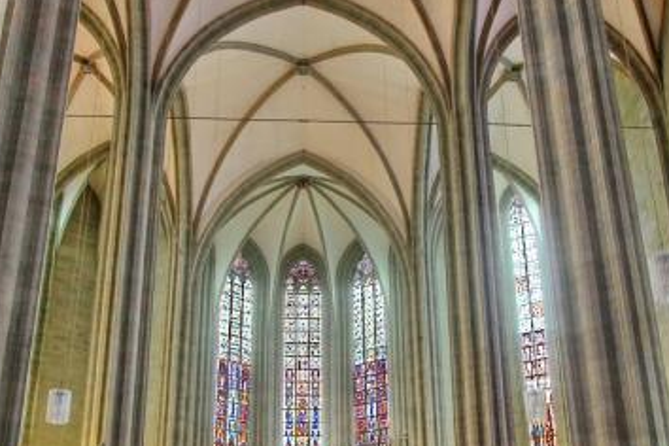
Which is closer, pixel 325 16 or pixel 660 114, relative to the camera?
pixel 660 114

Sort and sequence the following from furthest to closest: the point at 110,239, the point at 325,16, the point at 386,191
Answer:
1. the point at 386,191
2. the point at 325,16
3. the point at 110,239

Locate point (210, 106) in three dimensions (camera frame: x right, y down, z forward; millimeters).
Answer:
(-3411, -3133, 22359)

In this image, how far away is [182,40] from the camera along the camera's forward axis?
18.0 metres

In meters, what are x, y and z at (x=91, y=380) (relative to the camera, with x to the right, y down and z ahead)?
(-4.72, 3.08, 15.16)

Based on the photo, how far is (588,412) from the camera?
8154 mm

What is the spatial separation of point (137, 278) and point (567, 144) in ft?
31.2

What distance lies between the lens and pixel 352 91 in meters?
22.6

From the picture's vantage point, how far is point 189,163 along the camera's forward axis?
22.8 m

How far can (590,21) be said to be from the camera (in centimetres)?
973

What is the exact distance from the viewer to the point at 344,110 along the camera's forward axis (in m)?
23.2

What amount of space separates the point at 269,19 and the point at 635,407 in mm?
15008

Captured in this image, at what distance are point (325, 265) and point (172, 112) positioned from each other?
1020 cm

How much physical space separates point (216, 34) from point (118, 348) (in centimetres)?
758

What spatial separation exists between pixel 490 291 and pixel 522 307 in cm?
980

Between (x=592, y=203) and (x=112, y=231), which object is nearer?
(x=592, y=203)

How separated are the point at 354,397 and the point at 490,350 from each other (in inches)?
511

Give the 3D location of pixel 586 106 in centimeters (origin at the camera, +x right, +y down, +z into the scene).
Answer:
(289, -130, 932)

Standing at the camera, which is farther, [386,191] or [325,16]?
[386,191]

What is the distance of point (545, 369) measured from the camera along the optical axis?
940 inches

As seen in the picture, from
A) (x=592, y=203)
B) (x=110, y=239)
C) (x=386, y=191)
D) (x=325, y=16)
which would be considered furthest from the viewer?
(x=386, y=191)

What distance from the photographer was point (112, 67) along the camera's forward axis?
17.2m

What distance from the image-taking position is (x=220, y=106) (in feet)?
73.6
